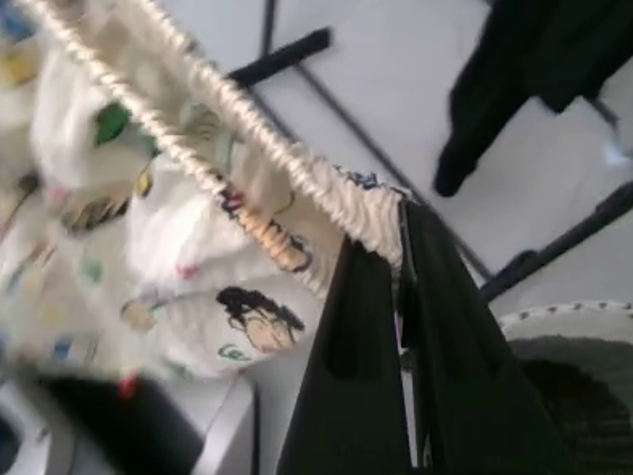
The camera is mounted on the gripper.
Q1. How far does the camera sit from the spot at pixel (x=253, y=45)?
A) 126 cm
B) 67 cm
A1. A)

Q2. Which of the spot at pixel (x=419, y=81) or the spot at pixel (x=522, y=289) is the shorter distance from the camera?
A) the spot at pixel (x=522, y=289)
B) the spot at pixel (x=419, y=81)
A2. A)

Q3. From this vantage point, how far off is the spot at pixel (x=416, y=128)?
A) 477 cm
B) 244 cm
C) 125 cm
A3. C)

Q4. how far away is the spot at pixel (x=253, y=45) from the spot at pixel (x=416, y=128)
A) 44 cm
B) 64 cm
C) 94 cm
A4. A)

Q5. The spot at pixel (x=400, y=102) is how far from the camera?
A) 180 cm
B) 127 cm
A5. B)

